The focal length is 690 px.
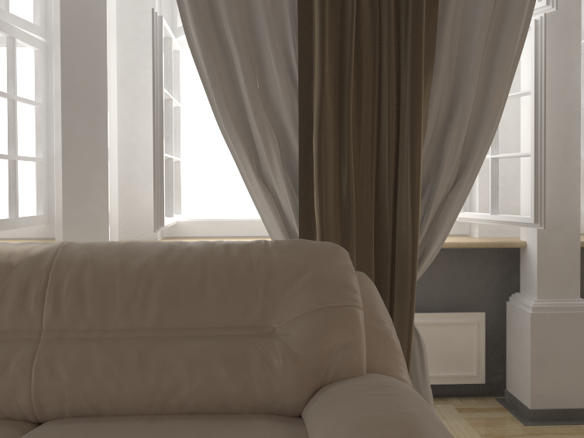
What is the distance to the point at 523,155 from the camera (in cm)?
298

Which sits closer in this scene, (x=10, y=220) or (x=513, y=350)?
(x=10, y=220)

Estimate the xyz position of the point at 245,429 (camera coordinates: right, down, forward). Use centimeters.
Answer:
(-11, 52, 169)

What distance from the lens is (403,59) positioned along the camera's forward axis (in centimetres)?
262

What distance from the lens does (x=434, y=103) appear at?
2.68 m

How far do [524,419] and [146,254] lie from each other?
79.2 inches

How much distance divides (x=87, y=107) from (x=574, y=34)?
2.20m

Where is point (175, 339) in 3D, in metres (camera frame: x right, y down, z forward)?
(-0.32, 0.33, 1.90)

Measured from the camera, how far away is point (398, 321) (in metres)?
2.64

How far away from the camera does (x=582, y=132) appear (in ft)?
11.6

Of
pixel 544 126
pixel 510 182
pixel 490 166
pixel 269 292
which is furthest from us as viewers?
pixel 510 182

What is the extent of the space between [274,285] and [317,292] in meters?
0.13

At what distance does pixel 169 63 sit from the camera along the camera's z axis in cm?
312

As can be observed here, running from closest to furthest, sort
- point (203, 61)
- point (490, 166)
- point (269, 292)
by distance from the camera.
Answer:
point (269, 292) → point (203, 61) → point (490, 166)

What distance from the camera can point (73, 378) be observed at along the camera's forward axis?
1.82 m

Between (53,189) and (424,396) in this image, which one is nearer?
(424,396)

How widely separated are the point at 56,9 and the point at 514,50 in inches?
84.6

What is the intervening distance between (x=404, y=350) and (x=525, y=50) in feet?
5.16

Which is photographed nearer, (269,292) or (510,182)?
(269,292)

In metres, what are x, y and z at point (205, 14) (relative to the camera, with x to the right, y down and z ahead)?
(-0.34, -0.80, 2.66)

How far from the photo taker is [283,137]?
107 inches

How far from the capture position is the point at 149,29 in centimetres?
334

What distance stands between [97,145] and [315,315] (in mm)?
1543
